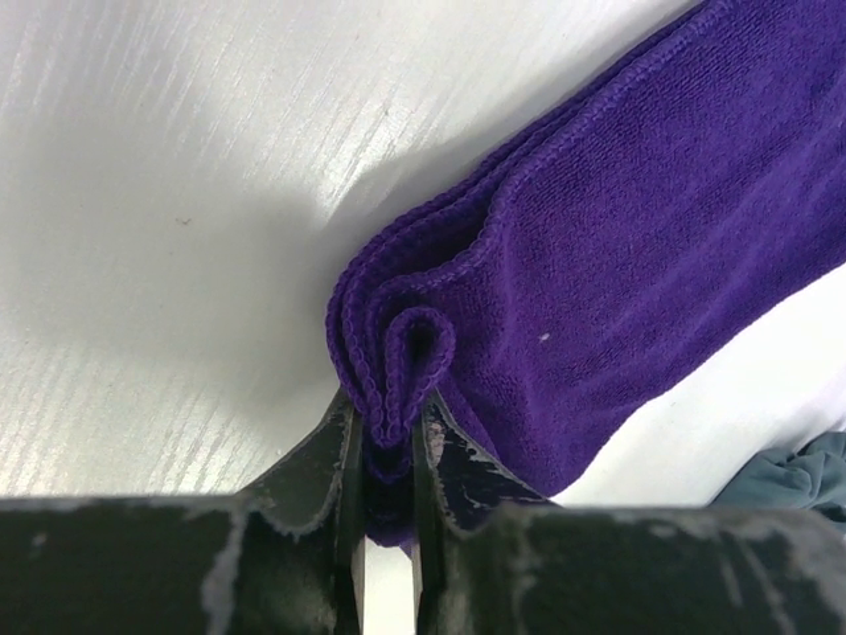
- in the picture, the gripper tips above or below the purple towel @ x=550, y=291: below
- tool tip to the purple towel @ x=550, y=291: 2.3 inches
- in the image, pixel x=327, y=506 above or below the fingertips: below
